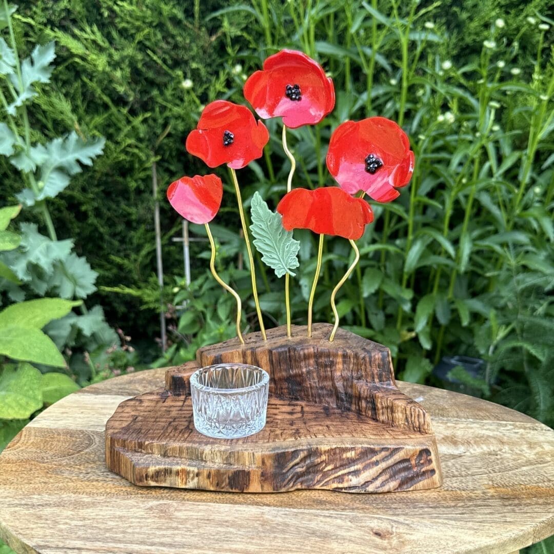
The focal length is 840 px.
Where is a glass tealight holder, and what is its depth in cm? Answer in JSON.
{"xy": [229, 400], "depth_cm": 58.9}
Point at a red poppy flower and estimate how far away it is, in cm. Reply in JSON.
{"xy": [325, 212], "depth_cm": 63.3}
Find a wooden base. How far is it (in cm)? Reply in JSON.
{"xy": [299, 429], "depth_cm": 60.3}
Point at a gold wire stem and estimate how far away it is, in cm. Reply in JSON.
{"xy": [288, 190], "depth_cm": 67.9}
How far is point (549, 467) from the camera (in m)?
0.599
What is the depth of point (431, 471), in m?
0.576
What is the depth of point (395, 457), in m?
0.575
